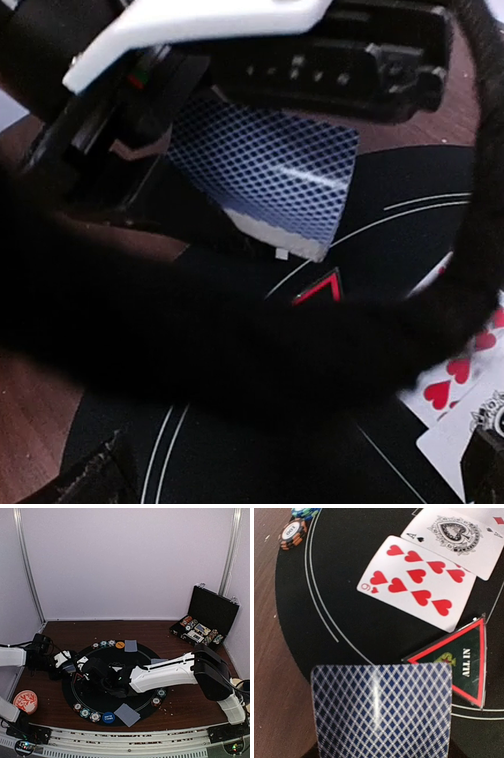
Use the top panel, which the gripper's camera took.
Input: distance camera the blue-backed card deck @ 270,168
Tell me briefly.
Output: 5.8 inches, roughly.
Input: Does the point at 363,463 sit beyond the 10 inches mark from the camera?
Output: Nope.
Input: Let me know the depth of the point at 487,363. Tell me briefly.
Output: Approximately 6.4 inches.
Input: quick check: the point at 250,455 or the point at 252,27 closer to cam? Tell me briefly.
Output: The point at 252,27 is nearer the lens.
